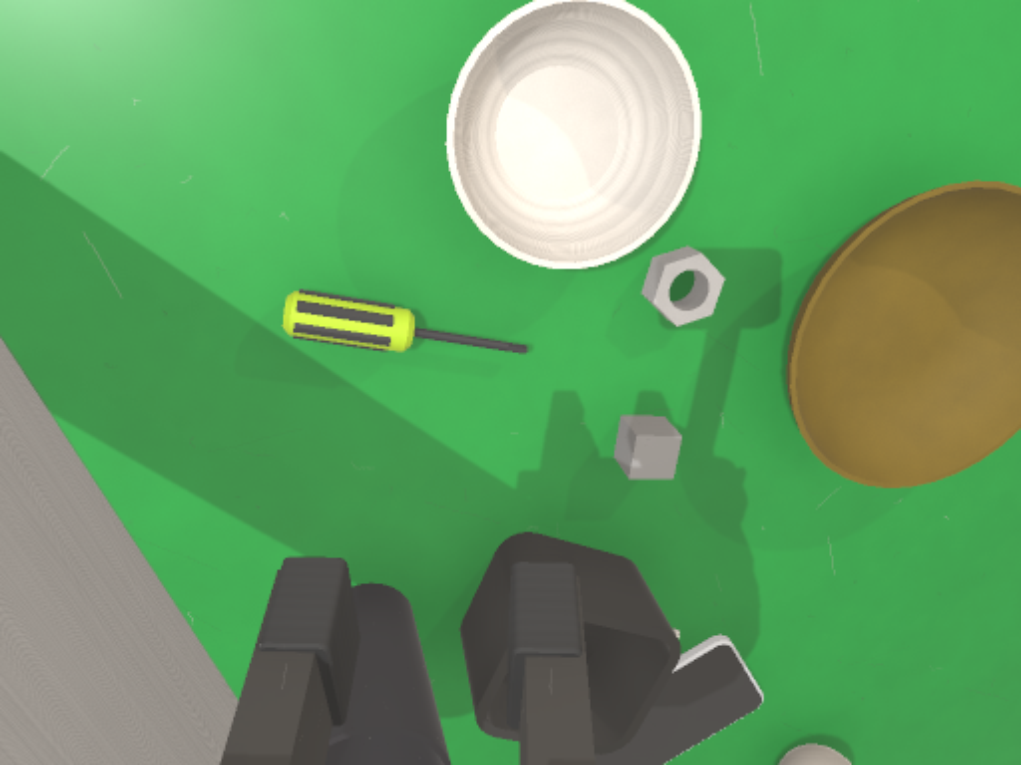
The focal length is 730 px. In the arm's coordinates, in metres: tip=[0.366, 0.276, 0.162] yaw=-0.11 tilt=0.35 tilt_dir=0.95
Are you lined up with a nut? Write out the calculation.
Nut: pixel (698, 293)
Where the gripper would land: (388, 282)
Gap right in the picture: about 0.152 m
Gap up in the picture: about -0.005 m
Picture right, in the arm's axes = (cos(yaw), sin(yaw)) = (cos(-0.11), sin(-0.11)) = (0.994, -0.110)
Picture up, in the arm's axes = (-sin(yaw), cos(yaw)) = (0.110, 0.994)
Move = gap right * picture right + gap up * picture up = 0.152 * (0.994, -0.110) + (-0.005) * (0.110, 0.994) = (0.151, -0.022) m
Goal = tip + move = (0.366, 0.276) + (0.151, -0.022) = (0.517, 0.254) m
Length of the move = sqrt(0.151^2 + (-0.022)^2) = 0.153 m
Lined up (within 0.02 m)? 0.153 >= 0.02, so no
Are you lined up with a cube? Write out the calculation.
Cube: pixel (647, 447)
Where the gripper would land: (388, 282)
Gap right in the picture: about 0.127 m
Gap up in the picture: about -0.081 m
Picture right, in the arm's axes = (cos(yaw), sin(yaw)) = (cos(-0.11), sin(-0.11)) = (0.994, -0.110)
Picture up, in the arm's axes = (-sin(yaw), cos(yaw)) = (0.110, 0.994)
Move = gap right * picture right + gap up * picture up = 0.127 * (0.994, -0.110) + (-0.081) * (0.110, 0.994) = (0.117, -0.094) m
Goal = tip + move = (0.366, 0.276) + (0.117, -0.094) = (0.483, 0.182) m
Length of the move = sqrt(0.117^2 + (-0.094)^2) = 0.150 m
Lined up (within 0.02 m)? 0.150 >= 0.02, so no
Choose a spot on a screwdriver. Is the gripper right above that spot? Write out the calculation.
Screwdriver: pixel (365, 323)
Where the gripper would land: (388, 282)
Gap right in the picture: about -0.011 m
Gap up in the picture: about -0.013 m
Picture right, in the arm's axes = (cos(yaw), sin(yaw)) = (cos(-0.11), sin(-0.11)) = (0.994, -0.110)
Picture up, in the arm's axes = (-sin(yaw), cos(yaw)) = (0.110, 0.994)
Move = gap right * picture right + gap up * picture up = -0.011 * (0.994, -0.110) + (-0.013) * (0.110, 0.994) = (-0.012, -0.012) m
Goal = tip + move = (0.366, 0.276) + (-0.012, -0.012) = (0.354, 0.264) m
Length of the move = sqrt((-0.012)^2 + (-0.012)^2) = 0.017 m
Lined up (within 0.02 m)? 0.017 < 0.02, so yes
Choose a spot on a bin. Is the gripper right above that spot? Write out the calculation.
Bin: pixel (611, 654)
Where the gripper would land: (388, 282)
Gap right in the picture: about 0.122 m
Gap up in the picture: about -0.219 m
Picture right, in the arm's axes = (cos(yaw), sin(yaw)) = (cos(-0.11), sin(-0.11)) = (0.994, -0.110)
Picture up, in the arm's axes = (-sin(yaw), cos(yaw)) = (0.110, 0.994)
Move = gap right * picture right + gap up * picture up = 0.122 * (0.994, -0.110) + (-0.219) * (0.110, 0.994) = (0.097, -0.231) m
Goal = tip + move = (0.366, 0.276) + (0.097, -0.231) = (0.463, 0.045) m
Length of the move = sqrt(0.097^2 + (-0.231)^2) = 0.251 m
Lined up (within 0.02 m)? 0.251 >= 0.02, so no
